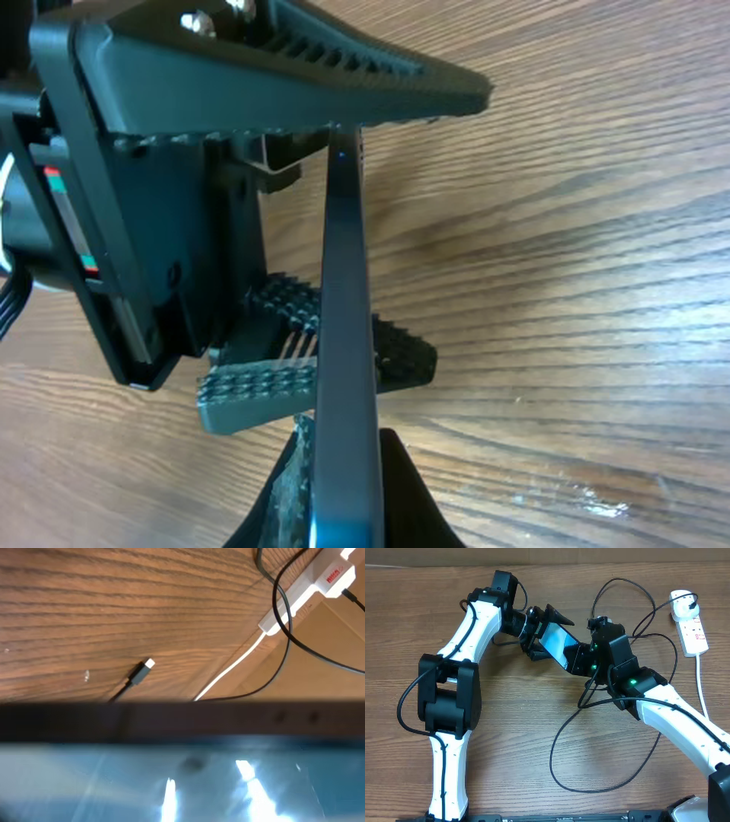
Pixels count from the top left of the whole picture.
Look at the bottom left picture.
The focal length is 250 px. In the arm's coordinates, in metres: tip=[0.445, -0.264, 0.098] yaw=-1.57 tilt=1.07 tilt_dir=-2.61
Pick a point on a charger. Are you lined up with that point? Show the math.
Charger: pixel (143, 668)
Going straight down, the gripper lands at: (57, 595)
Gap right in the image ≈ 0.010 m
Gap up in the image ≈ -0.116 m
Image right, in the arm's axes = (cos(yaw), sin(yaw)) = (cos(-1.57), sin(-1.57)) = (0.001, -1.000)
Image up, in the arm's axes = (-sin(yaw), cos(yaw)) = (1.000, 0.001)
Move = gap right × image right + gap up × image up = 0.010 × (0.001, -1.000) + (-0.116) × (1.000, 0.001) = (-0.116, -0.010) m
Target = tip + move = (0.445, -0.264) + (-0.116, -0.010) = (0.329, -0.274) m
Distance to move = √((-0.116)² + (-0.010)²) = 0.116 m
Lined up (within 0.02 m)? 0.116 ≥ 0.02, so no
